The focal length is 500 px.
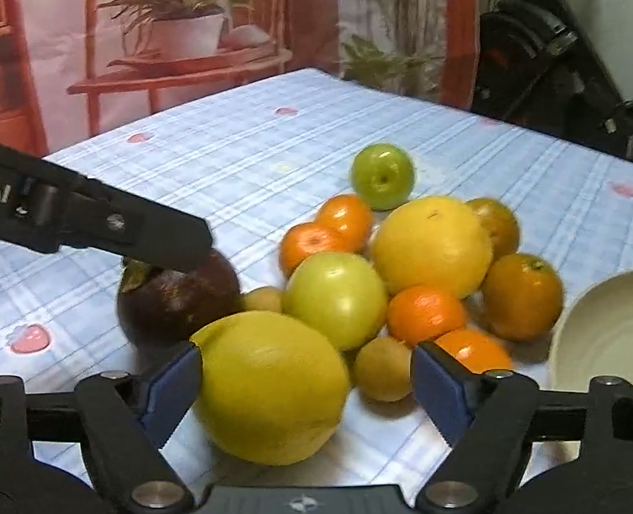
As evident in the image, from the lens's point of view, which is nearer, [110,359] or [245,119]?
[110,359]

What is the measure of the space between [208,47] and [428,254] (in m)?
0.863

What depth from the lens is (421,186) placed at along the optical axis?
0.383 metres

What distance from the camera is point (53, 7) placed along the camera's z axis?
755 mm

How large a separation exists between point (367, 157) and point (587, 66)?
3.191ft

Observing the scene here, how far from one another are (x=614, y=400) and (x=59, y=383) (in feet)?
0.762

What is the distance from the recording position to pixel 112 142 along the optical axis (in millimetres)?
477

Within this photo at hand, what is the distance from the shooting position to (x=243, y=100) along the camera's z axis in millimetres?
580

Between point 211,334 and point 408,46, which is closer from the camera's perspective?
point 211,334

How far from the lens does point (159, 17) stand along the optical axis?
86.0 centimetres

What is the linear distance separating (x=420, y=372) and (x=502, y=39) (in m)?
1.301

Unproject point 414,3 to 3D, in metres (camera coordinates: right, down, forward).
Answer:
(0.232, -0.589, 1.053)

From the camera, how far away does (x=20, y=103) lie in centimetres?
81.6

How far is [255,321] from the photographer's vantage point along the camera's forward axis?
0.561 feet

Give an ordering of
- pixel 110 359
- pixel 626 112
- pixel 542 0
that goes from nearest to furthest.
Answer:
pixel 110 359 < pixel 626 112 < pixel 542 0

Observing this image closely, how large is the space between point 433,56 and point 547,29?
304mm

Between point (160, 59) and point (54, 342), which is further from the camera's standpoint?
point (160, 59)

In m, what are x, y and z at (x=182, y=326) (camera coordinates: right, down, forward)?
(-0.055, 0.029, 0.200)

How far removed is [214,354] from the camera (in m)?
0.164

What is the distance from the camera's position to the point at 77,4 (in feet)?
2.543

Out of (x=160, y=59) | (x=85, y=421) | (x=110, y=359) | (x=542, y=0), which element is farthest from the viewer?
(x=542, y=0)

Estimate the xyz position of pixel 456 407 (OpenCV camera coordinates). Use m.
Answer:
(0.030, 0.032, 0.101)
